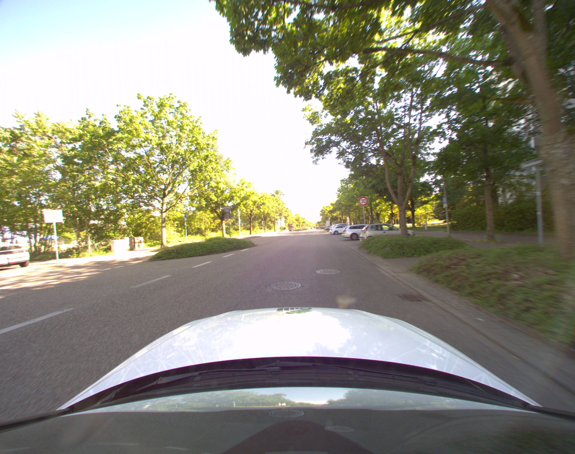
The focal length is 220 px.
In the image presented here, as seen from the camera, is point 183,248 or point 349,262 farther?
point 183,248

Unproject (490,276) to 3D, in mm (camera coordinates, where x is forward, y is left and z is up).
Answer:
(3948, -3651, -915)

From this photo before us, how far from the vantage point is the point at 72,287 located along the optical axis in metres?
6.65

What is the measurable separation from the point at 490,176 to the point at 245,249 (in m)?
16.4

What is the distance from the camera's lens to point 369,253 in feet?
36.2

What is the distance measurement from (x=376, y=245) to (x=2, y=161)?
24.5 metres

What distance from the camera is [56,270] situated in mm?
10796

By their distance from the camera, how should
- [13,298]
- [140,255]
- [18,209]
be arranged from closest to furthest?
1. [13,298]
2. [140,255]
3. [18,209]

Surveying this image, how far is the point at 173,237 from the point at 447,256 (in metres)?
23.6

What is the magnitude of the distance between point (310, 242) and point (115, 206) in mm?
15912

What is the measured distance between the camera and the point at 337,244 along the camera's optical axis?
1713 cm

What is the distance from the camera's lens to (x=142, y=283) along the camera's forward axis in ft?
21.5

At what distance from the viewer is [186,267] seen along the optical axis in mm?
9287

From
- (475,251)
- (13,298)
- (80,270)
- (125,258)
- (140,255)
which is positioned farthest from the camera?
(140,255)

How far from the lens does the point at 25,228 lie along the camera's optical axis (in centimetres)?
1896

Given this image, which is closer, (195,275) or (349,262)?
(195,275)

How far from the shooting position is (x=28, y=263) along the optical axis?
12.9 metres

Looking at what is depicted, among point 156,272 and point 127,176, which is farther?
point 127,176

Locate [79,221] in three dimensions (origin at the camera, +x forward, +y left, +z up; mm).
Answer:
(16117, 15890, 295)

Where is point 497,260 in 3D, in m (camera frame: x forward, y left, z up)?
(4.21, -4.04, -0.68)

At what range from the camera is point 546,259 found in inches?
151

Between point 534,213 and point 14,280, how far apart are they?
26020 mm

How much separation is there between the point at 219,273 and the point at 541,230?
1772 centimetres
